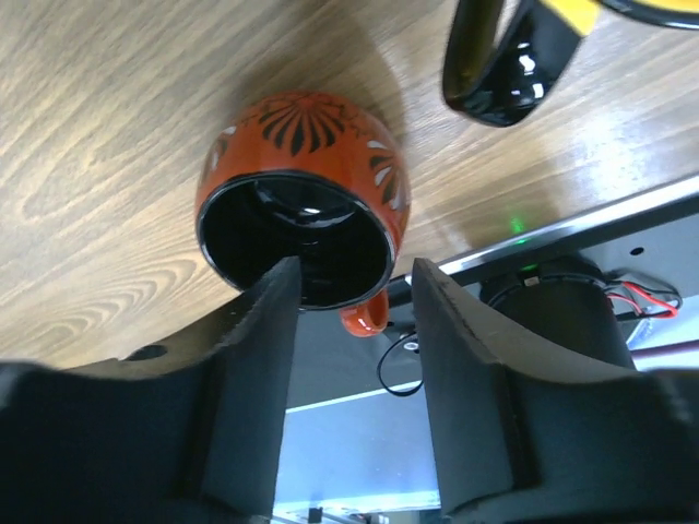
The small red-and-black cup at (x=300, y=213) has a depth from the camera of 0.212 metres.
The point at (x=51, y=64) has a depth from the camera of 0.165 metres.
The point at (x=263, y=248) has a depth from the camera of 0.205 metres.
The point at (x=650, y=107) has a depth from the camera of 0.167 metres.
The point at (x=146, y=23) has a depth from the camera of 0.155 metres.
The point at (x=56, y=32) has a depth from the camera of 0.158 metres.
